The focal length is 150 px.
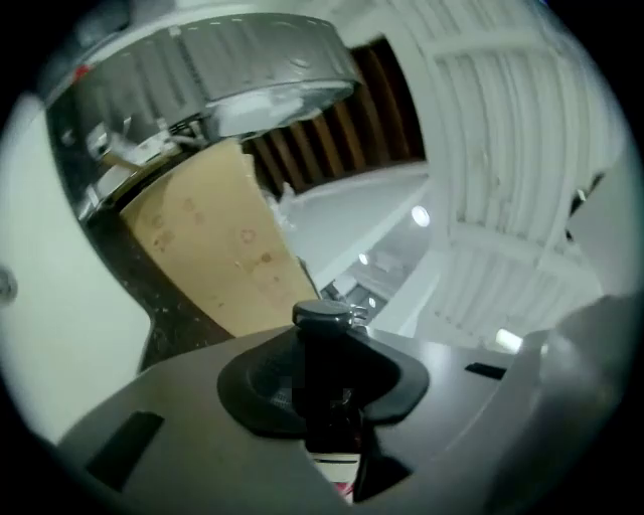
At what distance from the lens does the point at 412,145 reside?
1204 mm

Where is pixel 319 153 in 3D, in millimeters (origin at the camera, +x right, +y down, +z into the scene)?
(2, -1162, 1575)

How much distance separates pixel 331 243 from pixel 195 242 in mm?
723

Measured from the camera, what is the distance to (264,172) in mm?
1876

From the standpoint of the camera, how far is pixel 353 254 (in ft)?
2.71

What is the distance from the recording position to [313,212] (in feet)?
4.80

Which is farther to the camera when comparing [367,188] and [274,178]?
[274,178]

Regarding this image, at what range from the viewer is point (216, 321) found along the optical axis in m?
0.32

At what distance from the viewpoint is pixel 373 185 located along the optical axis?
4.948ft

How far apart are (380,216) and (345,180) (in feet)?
3.30

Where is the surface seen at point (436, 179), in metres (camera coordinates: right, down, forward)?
(1.113, -0.703, 1.147)

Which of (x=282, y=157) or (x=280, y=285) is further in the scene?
(x=282, y=157)

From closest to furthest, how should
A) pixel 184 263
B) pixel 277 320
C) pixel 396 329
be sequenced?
1. pixel 184 263
2. pixel 277 320
3. pixel 396 329

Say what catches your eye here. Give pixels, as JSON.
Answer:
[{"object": "dispenser", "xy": [326, 373]}]

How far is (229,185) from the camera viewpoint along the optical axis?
0.792 ft

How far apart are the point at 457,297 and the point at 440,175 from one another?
6.223 ft

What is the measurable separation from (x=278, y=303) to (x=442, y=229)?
1.81m

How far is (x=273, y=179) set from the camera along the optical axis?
6.236ft
